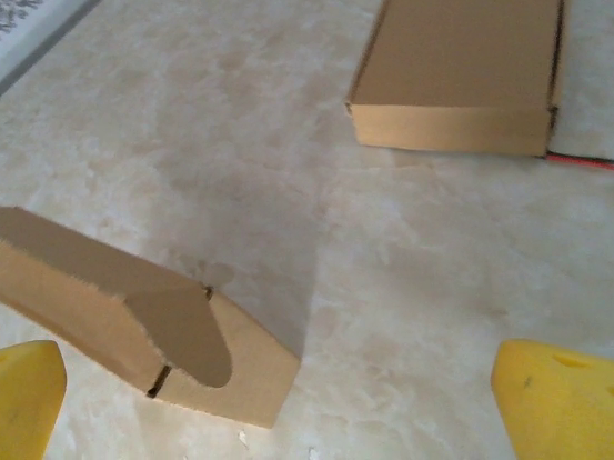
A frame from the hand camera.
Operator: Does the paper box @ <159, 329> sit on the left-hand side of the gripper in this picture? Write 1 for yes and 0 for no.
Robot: 1
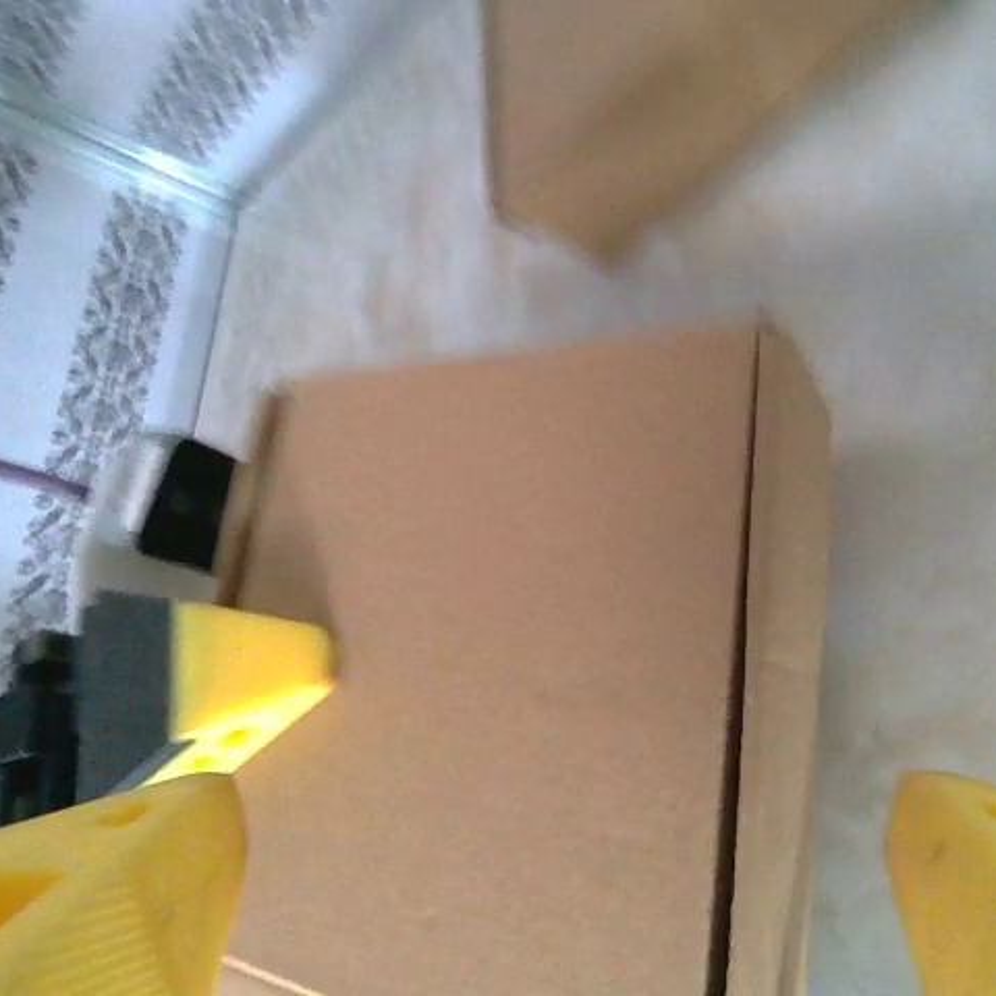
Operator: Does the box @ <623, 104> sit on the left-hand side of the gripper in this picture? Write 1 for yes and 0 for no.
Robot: 0
